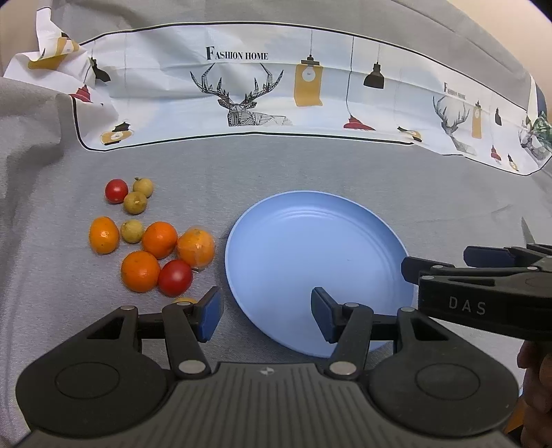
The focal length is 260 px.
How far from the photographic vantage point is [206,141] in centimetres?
39.2

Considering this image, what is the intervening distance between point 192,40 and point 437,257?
0.560m

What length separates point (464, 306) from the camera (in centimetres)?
9.2

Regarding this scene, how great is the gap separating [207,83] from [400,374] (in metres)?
0.536

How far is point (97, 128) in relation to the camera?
36.0 centimetres

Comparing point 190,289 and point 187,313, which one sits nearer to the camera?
point 187,313

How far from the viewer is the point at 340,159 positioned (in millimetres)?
408

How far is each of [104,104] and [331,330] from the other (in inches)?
18.88

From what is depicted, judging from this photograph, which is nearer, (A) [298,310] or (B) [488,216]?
(A) [298,310]

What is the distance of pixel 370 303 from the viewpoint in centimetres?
24.1

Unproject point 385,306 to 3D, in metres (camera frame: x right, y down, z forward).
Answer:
(0.122, 0.080, 0.240)

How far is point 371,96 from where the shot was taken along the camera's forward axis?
20.71 inches

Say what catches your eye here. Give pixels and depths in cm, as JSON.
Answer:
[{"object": "blue plate", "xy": [311, 248], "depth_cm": 27.8}, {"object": "printed cloth", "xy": [311, 90], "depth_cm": 50.3}, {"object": "worktop", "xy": [214, 169], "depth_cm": 35.0}]

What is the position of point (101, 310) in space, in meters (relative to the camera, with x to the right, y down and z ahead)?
(-0.160, 0.077, 0.198)

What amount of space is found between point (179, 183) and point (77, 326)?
0.724 ft

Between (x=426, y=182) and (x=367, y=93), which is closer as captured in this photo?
(x=426, y=182)

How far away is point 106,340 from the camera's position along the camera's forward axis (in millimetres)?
63

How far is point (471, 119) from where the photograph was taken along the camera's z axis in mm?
583
